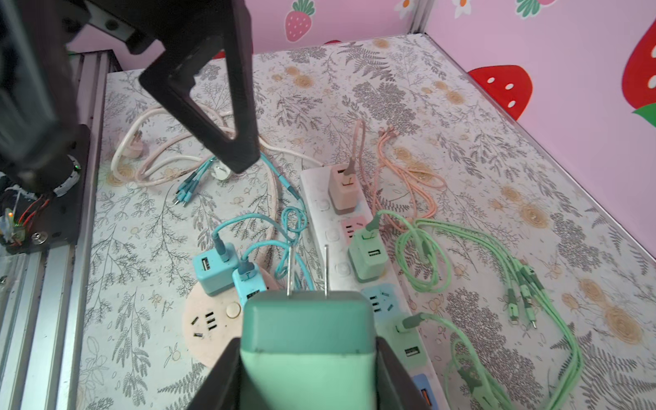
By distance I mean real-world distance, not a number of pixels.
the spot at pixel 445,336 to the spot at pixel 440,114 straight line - 37 centimeters
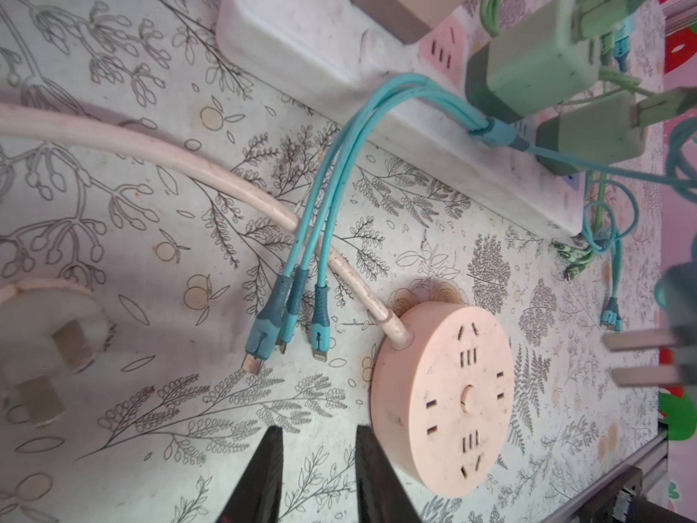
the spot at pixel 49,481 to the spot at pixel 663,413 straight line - 88 centimeters
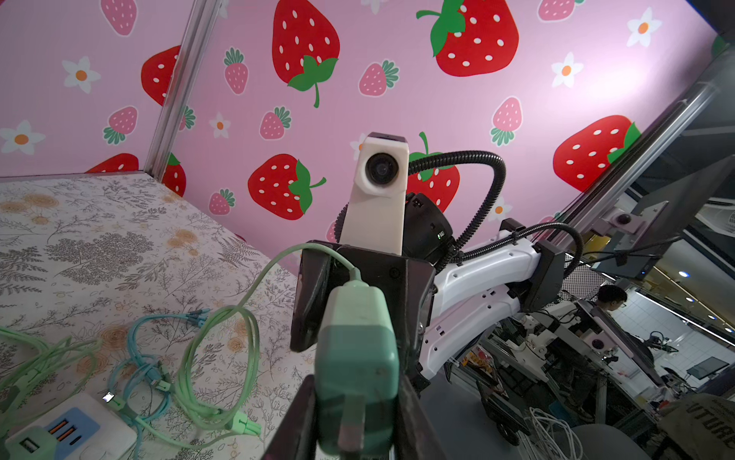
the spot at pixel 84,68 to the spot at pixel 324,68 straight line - 46 centimeters
